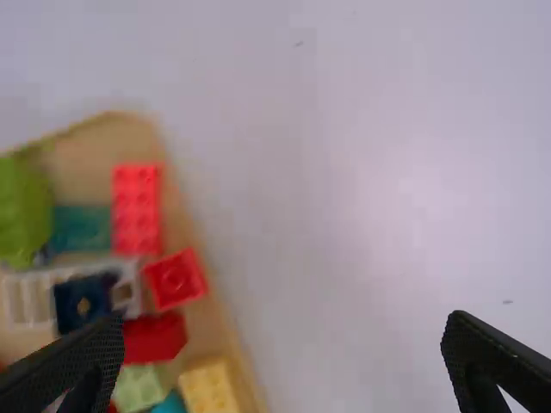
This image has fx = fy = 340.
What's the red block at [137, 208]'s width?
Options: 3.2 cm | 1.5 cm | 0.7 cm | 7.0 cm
3.2 cm
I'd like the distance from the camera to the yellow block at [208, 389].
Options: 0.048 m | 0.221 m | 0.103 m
0.221 m
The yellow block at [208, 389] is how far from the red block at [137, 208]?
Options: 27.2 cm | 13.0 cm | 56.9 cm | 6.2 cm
13.0 cm
